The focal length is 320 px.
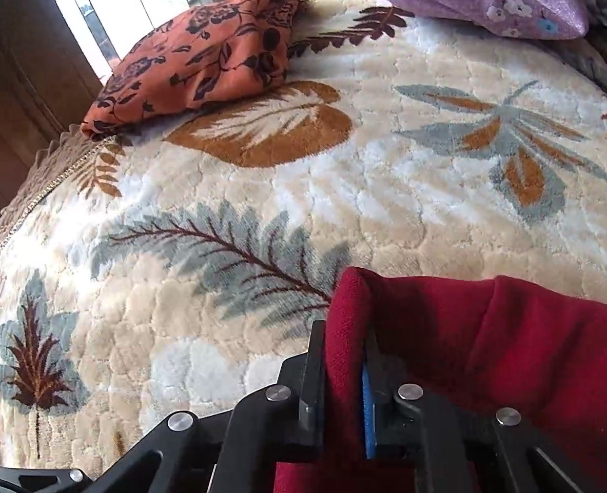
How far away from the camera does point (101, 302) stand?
0.19 meters

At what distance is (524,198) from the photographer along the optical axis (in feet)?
0.52

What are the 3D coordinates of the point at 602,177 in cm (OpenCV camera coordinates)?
(21.5, -5.3, 14.9)

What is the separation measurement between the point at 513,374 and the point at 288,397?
0.310ft

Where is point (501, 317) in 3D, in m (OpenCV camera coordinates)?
(0.081, 0.030, 0.111)

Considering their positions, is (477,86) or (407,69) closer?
(477,86)

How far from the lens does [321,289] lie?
0.521 feet

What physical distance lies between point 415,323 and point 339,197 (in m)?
0.09

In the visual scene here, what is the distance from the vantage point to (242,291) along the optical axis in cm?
16.8

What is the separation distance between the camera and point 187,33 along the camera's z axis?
0.880 feet

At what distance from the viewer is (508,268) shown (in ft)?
0.45

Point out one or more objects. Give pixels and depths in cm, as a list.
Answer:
- rust floral cloth (199, 61): 24.7 cm

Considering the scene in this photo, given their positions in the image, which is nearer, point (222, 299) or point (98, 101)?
point (222, 299)

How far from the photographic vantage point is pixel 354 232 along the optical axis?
6.59 inches

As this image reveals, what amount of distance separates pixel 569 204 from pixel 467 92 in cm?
12.2

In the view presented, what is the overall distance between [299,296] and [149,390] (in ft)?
0.34

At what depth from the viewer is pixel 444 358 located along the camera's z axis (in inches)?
4.50

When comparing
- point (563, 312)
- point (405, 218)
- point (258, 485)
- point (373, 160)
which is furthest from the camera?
point (373, 160)
